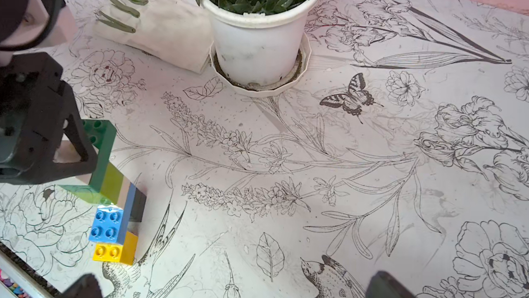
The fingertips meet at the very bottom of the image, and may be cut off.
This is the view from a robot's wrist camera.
[request] What is the fingertip distance to the giraffe at (113, 206)?
[reply] 250 millimetres
